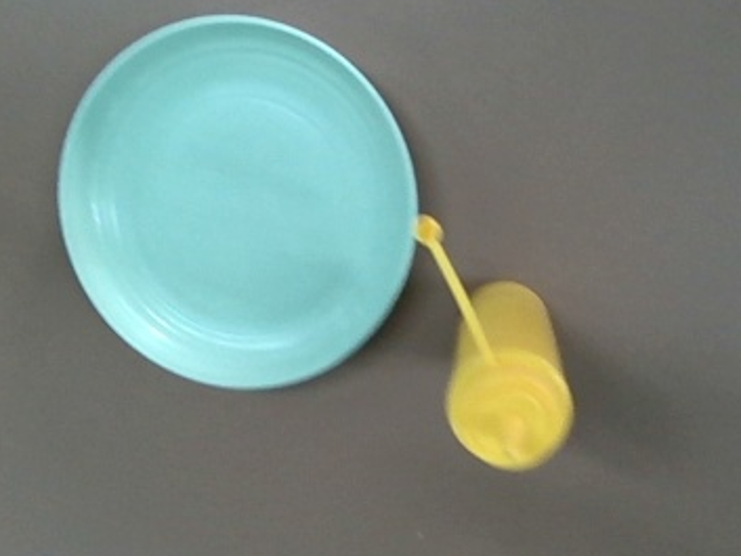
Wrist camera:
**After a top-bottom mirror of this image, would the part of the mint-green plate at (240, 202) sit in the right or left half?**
left

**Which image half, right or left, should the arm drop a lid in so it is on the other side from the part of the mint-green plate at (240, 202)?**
right

